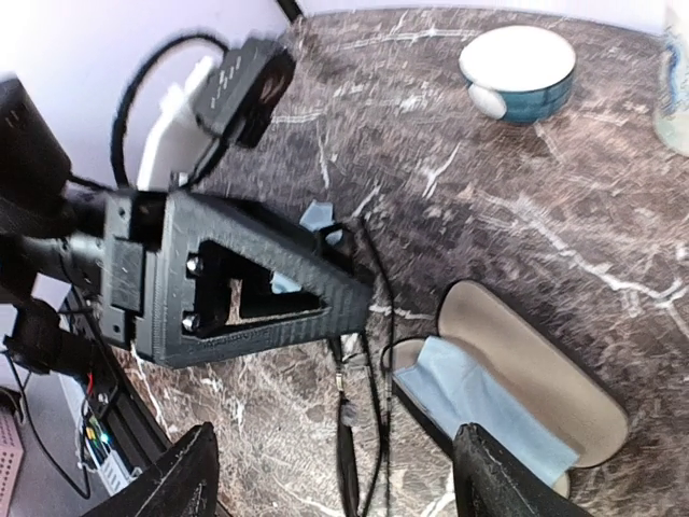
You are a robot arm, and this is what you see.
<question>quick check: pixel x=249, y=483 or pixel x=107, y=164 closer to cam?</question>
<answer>Pixel x=249, y=483</answer>
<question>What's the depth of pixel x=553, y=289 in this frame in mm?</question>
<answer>246 mm</answer>
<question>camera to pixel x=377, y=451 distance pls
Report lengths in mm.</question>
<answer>248 mm</answer>
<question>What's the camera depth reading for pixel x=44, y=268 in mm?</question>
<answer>164 mm</answer>
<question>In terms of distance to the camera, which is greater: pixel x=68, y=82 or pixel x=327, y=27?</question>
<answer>Pixel x=327, y=27</answer>
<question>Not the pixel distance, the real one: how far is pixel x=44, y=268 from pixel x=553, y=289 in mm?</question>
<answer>340 mm</answer>
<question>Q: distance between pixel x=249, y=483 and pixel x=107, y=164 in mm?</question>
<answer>565 mm</answer>
